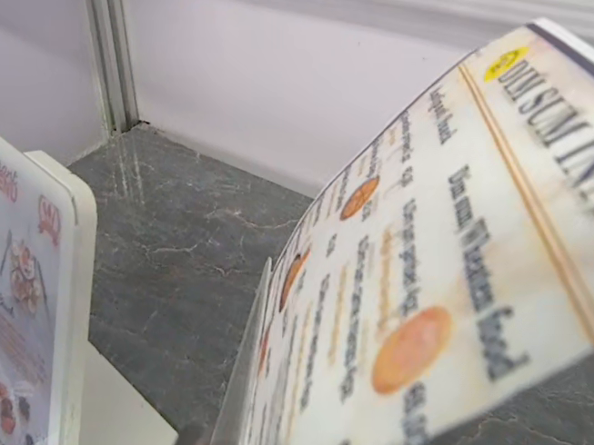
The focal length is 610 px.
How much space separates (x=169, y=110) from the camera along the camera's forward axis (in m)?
0.73

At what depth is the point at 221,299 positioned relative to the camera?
0.52 m

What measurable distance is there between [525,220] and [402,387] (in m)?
0.03

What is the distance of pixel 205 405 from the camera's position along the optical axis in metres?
0.44

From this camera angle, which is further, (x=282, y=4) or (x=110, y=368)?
(x=282, y=4)

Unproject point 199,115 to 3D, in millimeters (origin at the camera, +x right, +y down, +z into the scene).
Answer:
(-114, -119, 698)

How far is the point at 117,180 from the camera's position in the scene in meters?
0.66

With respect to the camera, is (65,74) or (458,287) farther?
(65,74)

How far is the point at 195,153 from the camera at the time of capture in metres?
0.69

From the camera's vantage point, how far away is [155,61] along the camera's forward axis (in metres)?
0.70

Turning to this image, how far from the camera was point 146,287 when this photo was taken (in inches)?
20.91

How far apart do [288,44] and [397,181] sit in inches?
19.20

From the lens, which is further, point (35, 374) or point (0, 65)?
point (0, 65)

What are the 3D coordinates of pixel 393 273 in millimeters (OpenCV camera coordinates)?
(15, 7, 104)

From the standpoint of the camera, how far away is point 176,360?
470 mm

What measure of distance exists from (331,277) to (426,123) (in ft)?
0.13

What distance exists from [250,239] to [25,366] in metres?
0.29
